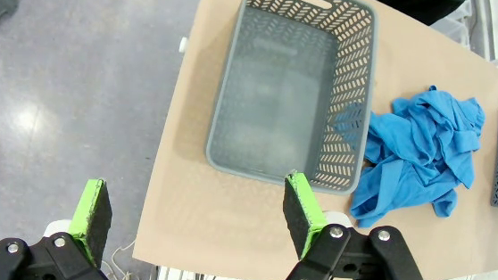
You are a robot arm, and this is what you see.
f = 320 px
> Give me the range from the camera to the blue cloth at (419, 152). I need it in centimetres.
Estimated at 51.6 centimeters.
